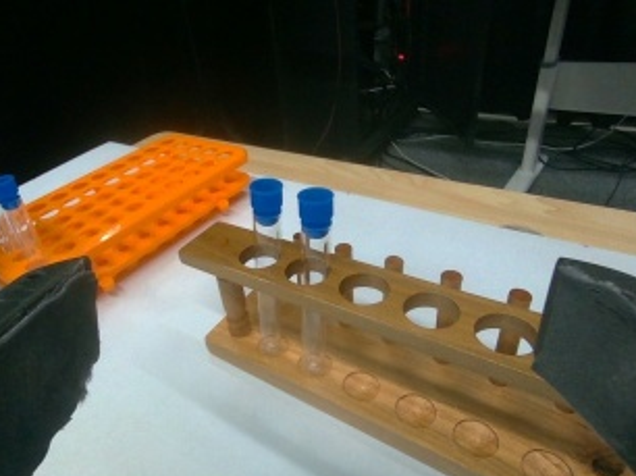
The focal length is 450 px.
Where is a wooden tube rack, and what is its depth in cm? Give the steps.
Position in the image: (445, 395)
Endpoints: (381, 438), (461, 278)
Apparent span = √((461 − 381)² + (438 − 278)²) = 179 px
Actual span ≈ 9.0 cm
Distance from the camera = focal length × actual span ÷ apparent span = 450 × 9.0 ÷ 179 = 22.6 cm
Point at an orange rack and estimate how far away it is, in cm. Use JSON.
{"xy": [113, 215], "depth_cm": 37.7}
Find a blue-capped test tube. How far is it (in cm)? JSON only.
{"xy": [314, 198], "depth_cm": 19.8}
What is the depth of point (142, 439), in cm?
25.4
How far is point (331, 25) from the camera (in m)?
1.40
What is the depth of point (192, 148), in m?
0.48
